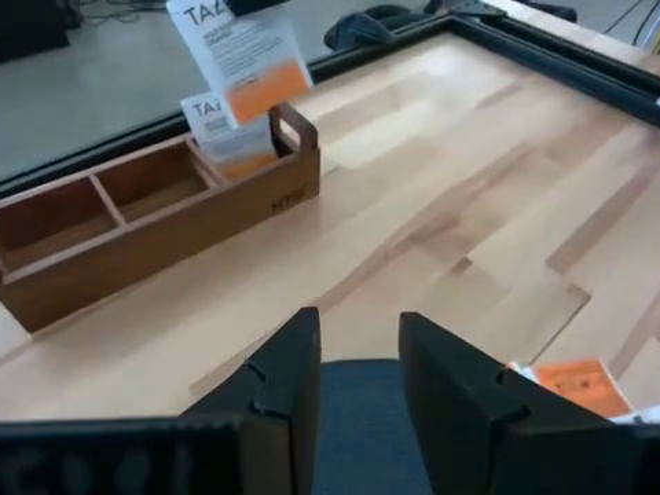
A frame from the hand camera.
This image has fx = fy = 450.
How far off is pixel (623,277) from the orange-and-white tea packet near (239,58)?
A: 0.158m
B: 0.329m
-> B
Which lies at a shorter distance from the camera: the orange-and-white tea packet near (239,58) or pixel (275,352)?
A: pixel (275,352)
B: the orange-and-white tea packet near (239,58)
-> A
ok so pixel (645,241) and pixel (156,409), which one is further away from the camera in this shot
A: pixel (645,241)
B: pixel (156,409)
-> A
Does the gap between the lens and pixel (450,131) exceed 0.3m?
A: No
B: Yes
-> B
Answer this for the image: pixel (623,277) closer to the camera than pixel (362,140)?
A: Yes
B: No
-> A
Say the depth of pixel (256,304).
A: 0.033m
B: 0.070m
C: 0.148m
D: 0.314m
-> D
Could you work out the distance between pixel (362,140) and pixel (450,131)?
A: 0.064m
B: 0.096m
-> B
